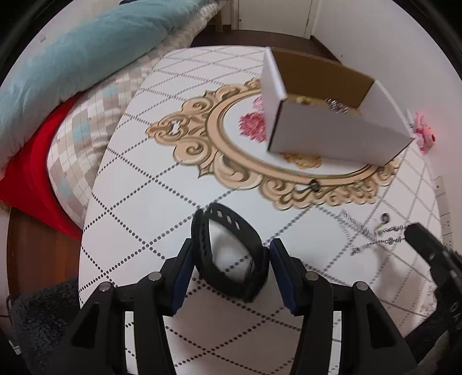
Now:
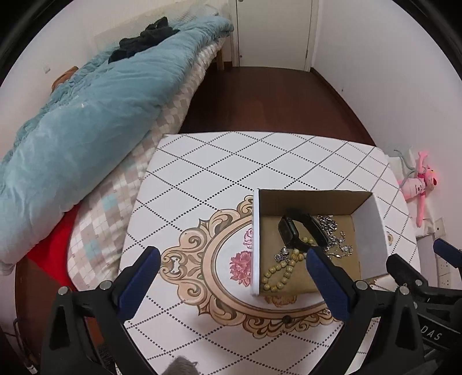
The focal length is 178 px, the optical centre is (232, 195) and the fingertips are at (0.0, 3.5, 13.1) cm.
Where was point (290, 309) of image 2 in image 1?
[317, 174]
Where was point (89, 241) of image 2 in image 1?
[79, 124]
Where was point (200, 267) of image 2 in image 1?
[204, 126]
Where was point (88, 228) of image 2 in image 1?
[81, 113]
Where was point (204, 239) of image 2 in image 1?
[210, 104]
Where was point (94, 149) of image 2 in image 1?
[107, 42]
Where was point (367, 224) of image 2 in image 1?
[376, 107]
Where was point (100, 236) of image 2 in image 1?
[92, 118]
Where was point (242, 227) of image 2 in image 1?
[251, 95]
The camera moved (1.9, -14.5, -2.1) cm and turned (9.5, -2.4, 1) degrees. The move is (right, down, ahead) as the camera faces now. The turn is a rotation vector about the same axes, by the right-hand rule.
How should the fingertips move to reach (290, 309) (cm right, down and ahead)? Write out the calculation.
Same point in image 1: (317, 174)
Lens distortion: too large to triangulate
Estimated depth: about 18.9 cm
Right of the camera: about 7.7 cm
Down from the camera: about 14.9 cm
From the fingertips = (right, down, depth) - fingertips = (7.7, 14.9, 18.9) - (0.0, 3.5, 13.1) = (7.7, 11.4, 5.8) cm
Is that point where the fingertips would close? no
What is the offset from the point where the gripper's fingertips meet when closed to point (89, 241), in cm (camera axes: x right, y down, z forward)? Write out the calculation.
Same point in image 1: (79, 124)
Lens distortion: too large to triangulate
Estimated depth: about 21.3 cm
Right of the camera: about -23.4 cm
Down from the camera: about 7.5 cm
From the fingertips = (right, down, depth) - fingertips = (-23.4, 7.5, 21.3) - (0.0, 3.5, 13.1) = (-23.4, 4.0, 8.2) cm
Is that point where the fingertips would close? no
